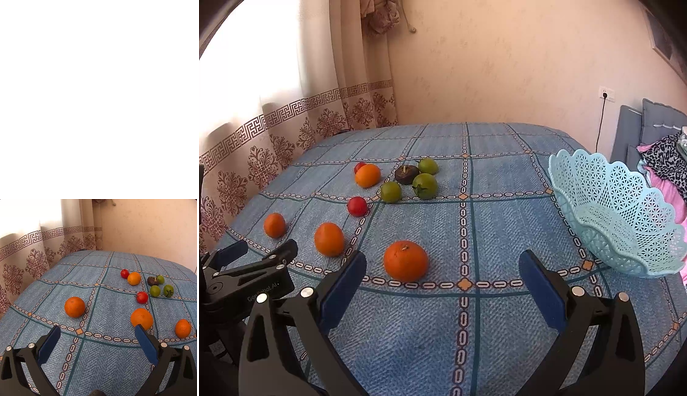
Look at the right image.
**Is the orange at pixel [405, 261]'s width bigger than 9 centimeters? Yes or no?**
no

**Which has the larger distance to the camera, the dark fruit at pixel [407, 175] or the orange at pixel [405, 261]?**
the dark fruit

